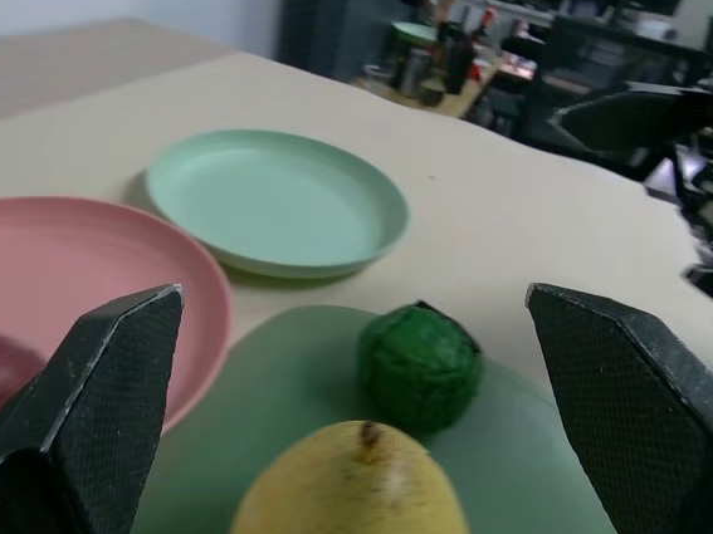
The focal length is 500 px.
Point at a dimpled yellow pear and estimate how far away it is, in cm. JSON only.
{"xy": [356, 491], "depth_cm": 11.9}
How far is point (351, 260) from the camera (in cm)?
30.9
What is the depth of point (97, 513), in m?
0.06
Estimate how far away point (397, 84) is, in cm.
115.7
